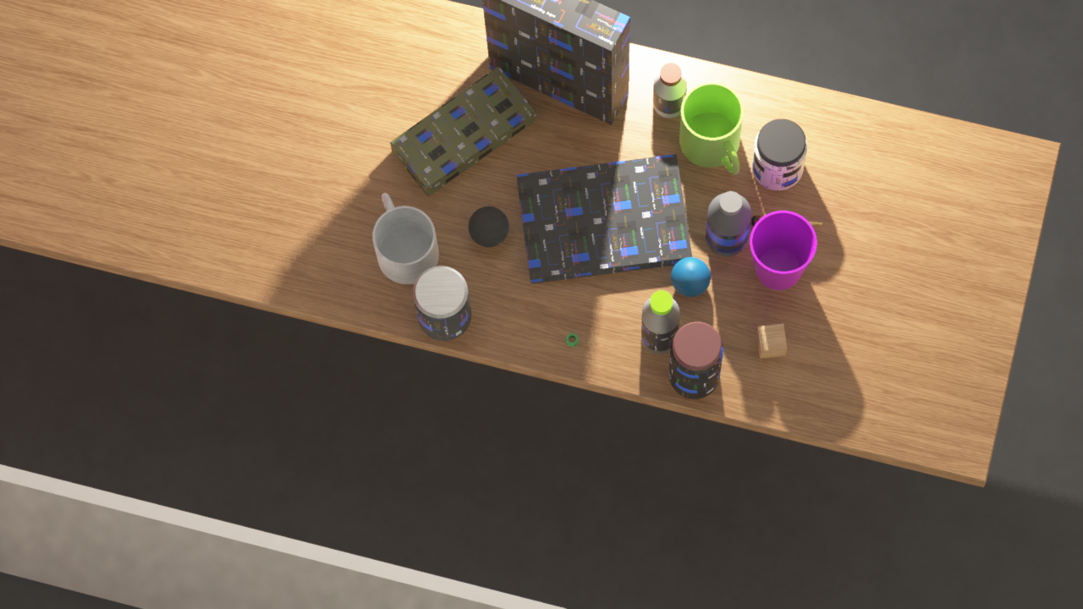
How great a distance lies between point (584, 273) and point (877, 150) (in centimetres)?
45.0

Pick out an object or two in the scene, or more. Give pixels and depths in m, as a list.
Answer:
- book (603, 218): 3.826 m
- cup (782, 248): 3.825 m

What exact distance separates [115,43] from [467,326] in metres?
0.664

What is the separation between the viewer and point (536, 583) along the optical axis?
434.1 cm

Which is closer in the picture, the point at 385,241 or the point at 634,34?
the point at 385,241

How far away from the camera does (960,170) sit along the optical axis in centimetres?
385.9

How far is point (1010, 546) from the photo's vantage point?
434.0cm

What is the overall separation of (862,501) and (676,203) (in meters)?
0.771

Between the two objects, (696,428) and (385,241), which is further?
(696,428)

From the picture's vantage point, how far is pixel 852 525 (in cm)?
435.7

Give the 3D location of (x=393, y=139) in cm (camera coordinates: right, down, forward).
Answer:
(-20.5, -22.9, 385.4)

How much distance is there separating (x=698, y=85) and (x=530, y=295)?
369mm

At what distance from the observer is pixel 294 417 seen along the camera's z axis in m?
4.433

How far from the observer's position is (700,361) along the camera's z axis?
11.917ft

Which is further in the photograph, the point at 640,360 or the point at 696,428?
the point at 696,428

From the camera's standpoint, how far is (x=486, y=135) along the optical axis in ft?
12.640

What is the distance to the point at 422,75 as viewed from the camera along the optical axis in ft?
12.870

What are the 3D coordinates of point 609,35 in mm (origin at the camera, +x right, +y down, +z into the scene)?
(90, -354, 3649)
